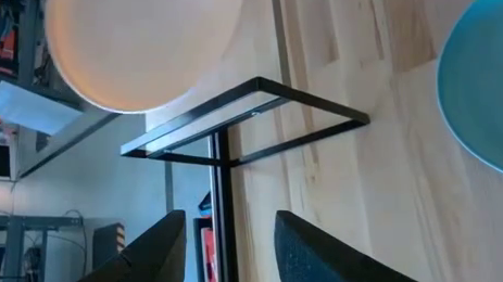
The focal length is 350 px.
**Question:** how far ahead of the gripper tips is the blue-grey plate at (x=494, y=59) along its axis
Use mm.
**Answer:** I'd say 205 mm.

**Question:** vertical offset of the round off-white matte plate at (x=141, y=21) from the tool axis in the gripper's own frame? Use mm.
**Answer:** It's 70 mm up.

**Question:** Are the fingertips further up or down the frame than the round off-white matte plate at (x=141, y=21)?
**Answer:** The fingertips are further down in the frame.

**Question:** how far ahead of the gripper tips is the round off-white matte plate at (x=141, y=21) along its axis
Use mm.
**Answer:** I'd say 240 mm.

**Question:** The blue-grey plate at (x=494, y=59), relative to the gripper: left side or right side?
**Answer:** Easy: right.

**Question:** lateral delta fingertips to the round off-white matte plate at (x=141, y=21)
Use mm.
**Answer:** 66 mm to the left or so.

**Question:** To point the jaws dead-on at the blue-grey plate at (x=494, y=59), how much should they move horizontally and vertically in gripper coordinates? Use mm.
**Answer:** You'd move 230 mm to the right and 40 mm up.

